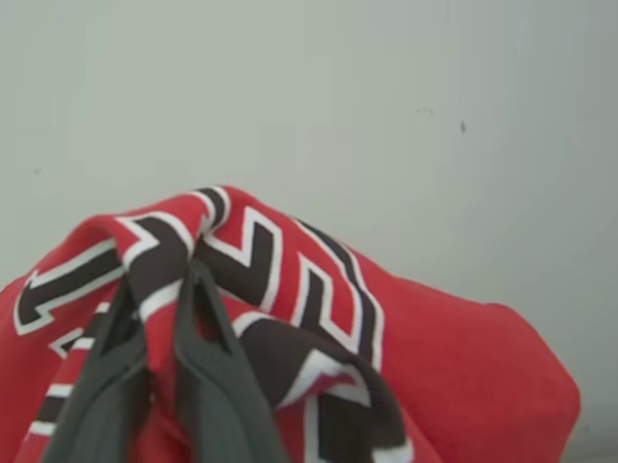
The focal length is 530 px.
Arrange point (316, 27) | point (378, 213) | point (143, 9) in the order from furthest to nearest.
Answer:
point (378, 213) → point (316, 27) → point (143, 9)

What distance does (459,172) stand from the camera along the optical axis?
0.47 metres

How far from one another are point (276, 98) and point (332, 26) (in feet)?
0.20

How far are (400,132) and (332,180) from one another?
62mm

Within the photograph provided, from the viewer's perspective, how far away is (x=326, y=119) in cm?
41.7

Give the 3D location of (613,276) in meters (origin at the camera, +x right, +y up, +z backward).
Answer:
(0.263, -0.042, -0.548)

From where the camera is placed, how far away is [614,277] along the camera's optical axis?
1.798ft

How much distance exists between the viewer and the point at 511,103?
0.46m

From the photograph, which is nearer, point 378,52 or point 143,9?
point 143,9

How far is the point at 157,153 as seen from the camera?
38.7 cm

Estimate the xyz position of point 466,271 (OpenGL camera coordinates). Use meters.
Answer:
(0.128, -0.035, -0.497)

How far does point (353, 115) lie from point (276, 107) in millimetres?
59

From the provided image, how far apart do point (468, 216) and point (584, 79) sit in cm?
13.0

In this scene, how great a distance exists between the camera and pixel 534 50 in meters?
0.45

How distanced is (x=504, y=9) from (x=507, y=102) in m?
0.07

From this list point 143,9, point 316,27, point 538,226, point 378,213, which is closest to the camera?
point 143,9

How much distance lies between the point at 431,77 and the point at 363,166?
0.08 metres

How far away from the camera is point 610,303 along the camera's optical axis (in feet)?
1.82

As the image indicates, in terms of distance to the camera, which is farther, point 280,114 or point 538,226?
point 538,226

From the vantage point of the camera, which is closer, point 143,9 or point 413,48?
point 143,9

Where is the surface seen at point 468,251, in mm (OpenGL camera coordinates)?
(128, -18, -492)

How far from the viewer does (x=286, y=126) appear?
0.41 m

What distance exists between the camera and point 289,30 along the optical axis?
38.4cm
